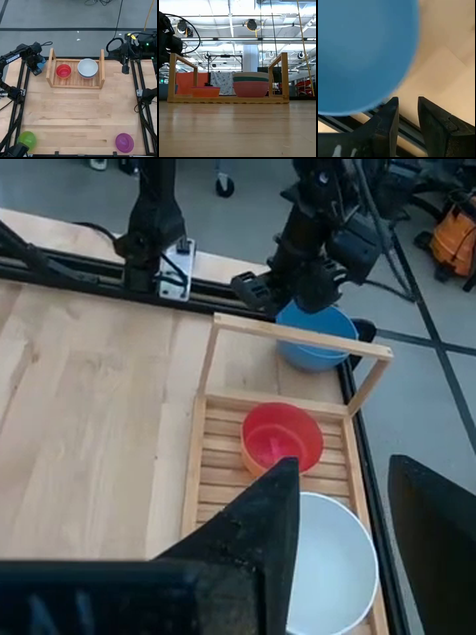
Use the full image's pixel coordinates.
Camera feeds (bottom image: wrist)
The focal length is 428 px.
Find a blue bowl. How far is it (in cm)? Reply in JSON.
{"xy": [314, 359], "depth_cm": 72.9}
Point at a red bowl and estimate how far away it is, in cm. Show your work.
Location: (281, 436)
Endpoints: (241, 440), (323, 435)
Span in the image = √((323 - 241)² + (440 - 435)²) = 82 px
True span ≈ 11.9 cm
Distance from the camera = focal length · true span / span in the image = 428 · 11.9 / 82 = 62.1 cm
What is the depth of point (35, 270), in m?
0.671
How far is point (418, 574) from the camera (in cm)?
8.5
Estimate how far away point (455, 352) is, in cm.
241.6
